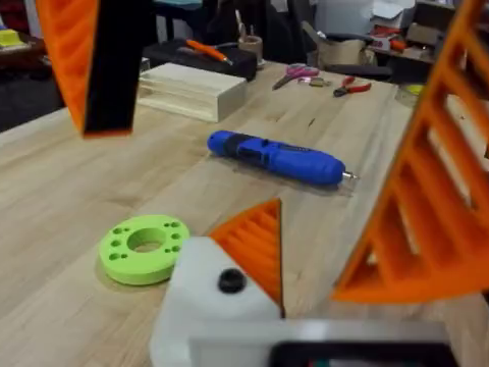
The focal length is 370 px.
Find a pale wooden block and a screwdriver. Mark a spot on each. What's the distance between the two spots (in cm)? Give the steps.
Pale wooden block: pixel (194, 92), depth ≈ 67.2 cm
Screwdriver: pixel (275, 161), depth ≈ 51.1 cm
Gap in the image plane ≈ 20.2 cm
Depth gap = 67.2 - 51.1 = 16.1 cm
Distance = sqrt(gap in the image plane^2 + depth gap^2) = sqrt(20.2^2 + 16.1^2) = 25.8 cm
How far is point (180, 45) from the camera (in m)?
0.859
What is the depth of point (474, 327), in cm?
33.8
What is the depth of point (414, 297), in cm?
9.4
